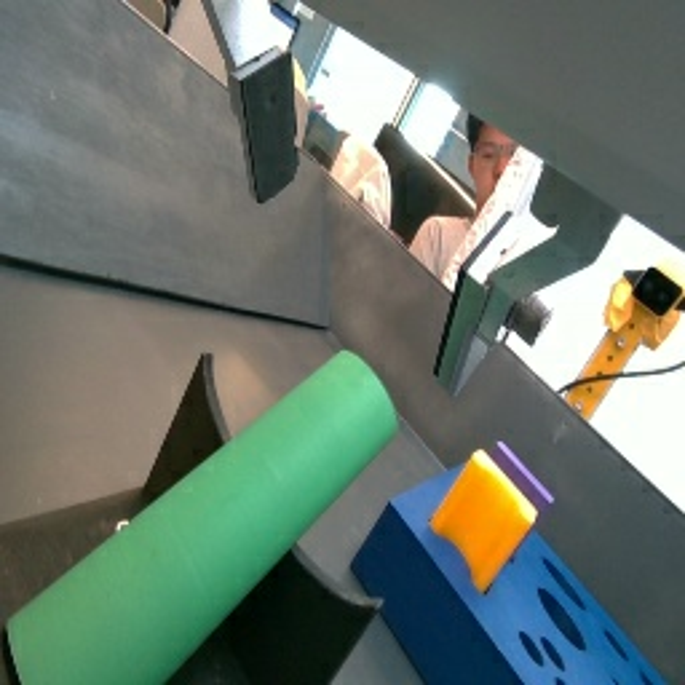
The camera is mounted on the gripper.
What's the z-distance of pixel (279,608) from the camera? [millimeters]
Approximately 179 mm.
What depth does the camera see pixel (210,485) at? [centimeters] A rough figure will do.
Somewhere near 16 cm.
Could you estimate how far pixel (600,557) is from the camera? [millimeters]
It's 481 mm away.
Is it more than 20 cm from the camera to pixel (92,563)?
no
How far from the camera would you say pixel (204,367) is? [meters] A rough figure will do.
About 0.21 m from the camera.
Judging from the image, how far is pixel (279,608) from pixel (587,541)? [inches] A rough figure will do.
Close to 18 in.
